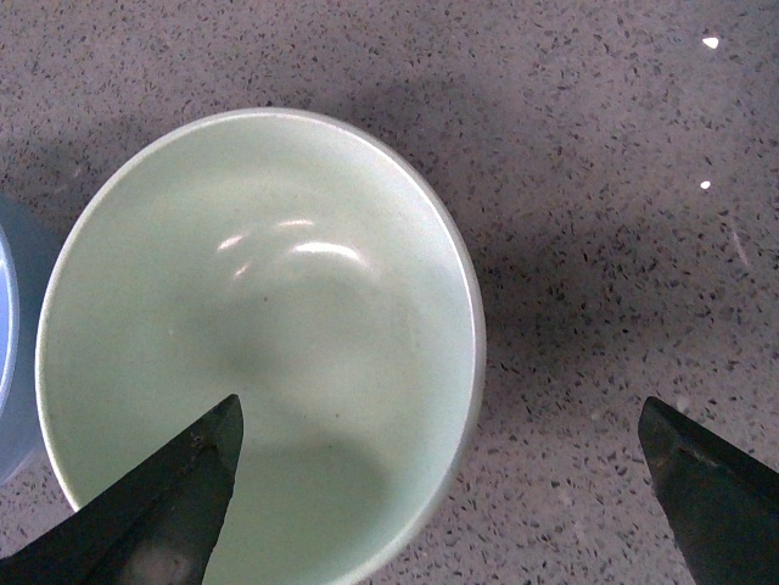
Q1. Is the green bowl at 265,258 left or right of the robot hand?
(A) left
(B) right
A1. (A) left

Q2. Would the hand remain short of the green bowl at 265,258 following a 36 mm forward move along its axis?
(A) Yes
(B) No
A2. (A) Yes

